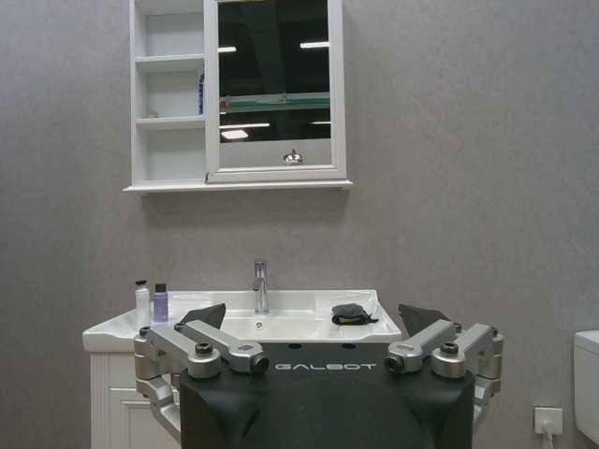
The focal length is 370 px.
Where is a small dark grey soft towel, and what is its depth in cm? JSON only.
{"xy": [352, 313], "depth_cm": 110.5}
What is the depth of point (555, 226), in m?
1.264
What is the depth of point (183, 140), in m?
1.361
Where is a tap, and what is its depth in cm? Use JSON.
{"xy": [258, 285], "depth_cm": 120.4}
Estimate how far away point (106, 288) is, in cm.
138.8
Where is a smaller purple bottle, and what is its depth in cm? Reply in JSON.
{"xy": [161, 296], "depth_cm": 116.3}
